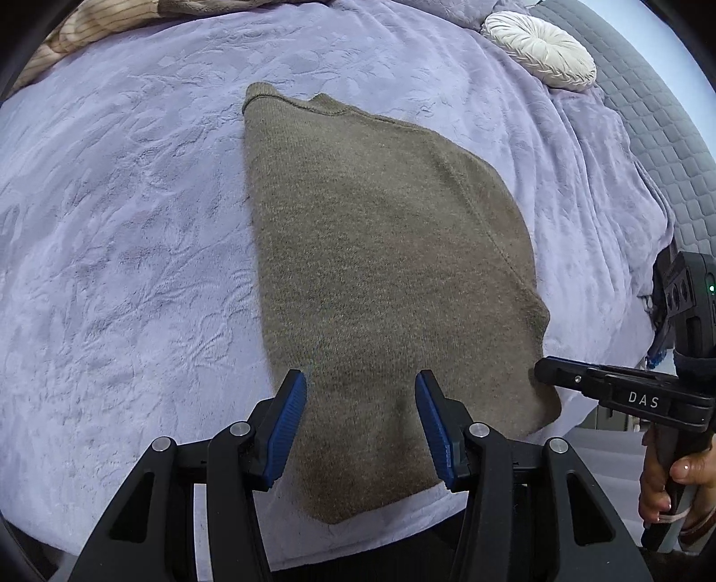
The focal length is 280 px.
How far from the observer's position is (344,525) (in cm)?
13.7

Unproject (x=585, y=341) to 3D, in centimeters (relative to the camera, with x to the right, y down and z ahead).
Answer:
(28.1, 4.7, 25.6)

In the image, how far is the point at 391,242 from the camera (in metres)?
0.160

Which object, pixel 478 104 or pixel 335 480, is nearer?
pixel 335 480

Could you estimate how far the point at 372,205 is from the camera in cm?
16.2

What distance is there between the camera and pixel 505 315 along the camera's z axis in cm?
17.9

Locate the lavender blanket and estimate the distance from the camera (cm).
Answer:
[134, 223], 12.9 cm

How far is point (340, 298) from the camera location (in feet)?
0.471

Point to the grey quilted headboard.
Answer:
(662, 120)

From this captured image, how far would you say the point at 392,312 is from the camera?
0.152 metres

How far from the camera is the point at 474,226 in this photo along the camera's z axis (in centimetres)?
18.7

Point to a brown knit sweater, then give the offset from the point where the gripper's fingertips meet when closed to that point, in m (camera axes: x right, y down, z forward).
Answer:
(381, 246), offset (0.012, -0.068, 0.026)

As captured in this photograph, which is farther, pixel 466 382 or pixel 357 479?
pixel 466 382

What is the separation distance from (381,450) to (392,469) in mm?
14

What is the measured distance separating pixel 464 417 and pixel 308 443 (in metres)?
0.078

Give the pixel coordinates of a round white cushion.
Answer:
(542, 53)

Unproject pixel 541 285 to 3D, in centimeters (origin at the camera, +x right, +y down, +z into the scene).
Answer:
(18.6, -1.9, 23.8)

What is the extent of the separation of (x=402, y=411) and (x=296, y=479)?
0.068 metres

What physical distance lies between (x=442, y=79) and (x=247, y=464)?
423 mm

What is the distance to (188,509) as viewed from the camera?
0.051 metres

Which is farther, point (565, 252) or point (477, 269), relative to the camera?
point (565, 252)
